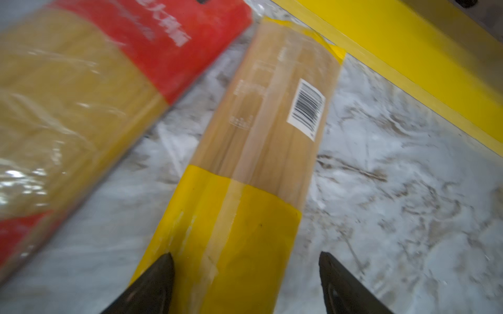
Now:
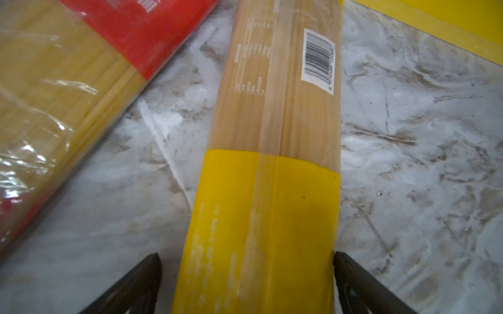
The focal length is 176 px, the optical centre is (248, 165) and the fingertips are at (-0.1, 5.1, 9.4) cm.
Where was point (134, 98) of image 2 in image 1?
[155, 121]
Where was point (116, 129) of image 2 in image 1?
[135, 148]
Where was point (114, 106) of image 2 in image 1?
[138, 128]
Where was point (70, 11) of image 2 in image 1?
[110, 40]
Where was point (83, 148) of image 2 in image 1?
[106, 166]
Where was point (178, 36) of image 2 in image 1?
[200, 67]
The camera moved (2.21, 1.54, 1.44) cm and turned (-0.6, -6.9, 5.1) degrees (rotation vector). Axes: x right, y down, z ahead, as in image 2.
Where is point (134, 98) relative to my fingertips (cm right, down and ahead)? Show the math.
Match in image 1: (155, 121)
Lens distortion: small
With the camera's turn undone = (155, 121) rotated by (0.6, 6.9, -5.1) degrees = (177, 129)
Parallax in x = 177 − 134 = 43 px
Pixels from centre = 177 − 248 = -71 px
Depth = (focal length × move right − pixels from centre × move ahead) / parallax = (176 × 2.21 − (-71) × 1.44) / 43 = (388.96 − (-102.24)) / 43 = 491.2 / 43 = 11.4 cm
Right of the camera ≈ -7.4 cm
Down from the camera ≈ -4.0 cm
Offset = (right, down, depth) − fingertips = (-7.4, -4.0, 11.4) − (-0.1, 5.1, 9.4) = (-7.3, -9.1, 2.0) cm
If I closed now, would that point be between the fingertips? no
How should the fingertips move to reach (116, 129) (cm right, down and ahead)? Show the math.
Match in image 1: (135, 148)
Lens distortion: small
With the camera's turn undone = (135, 148) rotated by (0.6, 6.9, -5.1) degrees = (162, 156)
Parallax in x = 162 − 116 = 46 px
Pixels from centre = 162 − 248 = -86 px
Depth = (focal length × move right − pixels from centre × move ahead) / parallax = (176 × 2.21 − (-86) × 1.44) / 46 = (388.96 − (-123.84)) / 46 = 512.8 / 46 = 11.1 cm
Right of the camera ≈ -8.3 cm
Down from the camera ≈ -2.1 cm
Offset = (right, down, depth) − fingertips = (-8.3, -2.1, 11.1) − (-0.1, 5.1, 9.4) = (-8.2, -7.2, 1.7) cm
If I closed now, would that point be between the fingertips? no
